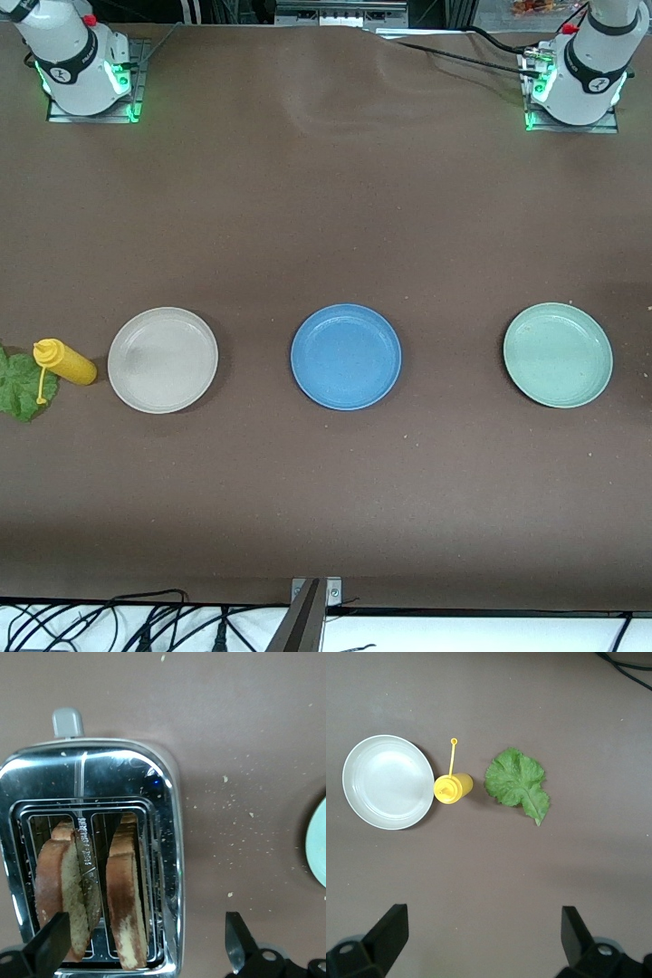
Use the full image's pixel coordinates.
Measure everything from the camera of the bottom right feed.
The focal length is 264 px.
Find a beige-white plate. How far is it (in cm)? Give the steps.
Position in the image: (388, 783)
Endpoints: (388, 735), (388, 829)
Size in pixels = 829 - 735 = 94 px
True size ~ 19.8 cm
Distance from the camera = focal length * true size / size in pixels = 264 * 19.8 / 94 = 55.6 cm
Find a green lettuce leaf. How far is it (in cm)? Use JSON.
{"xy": [517, 783], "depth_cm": 54.8}
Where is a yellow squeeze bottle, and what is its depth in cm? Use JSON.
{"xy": [451, 786], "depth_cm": 41.5}
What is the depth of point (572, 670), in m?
0.514
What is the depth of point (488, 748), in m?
0.550
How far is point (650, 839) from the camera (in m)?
0.568
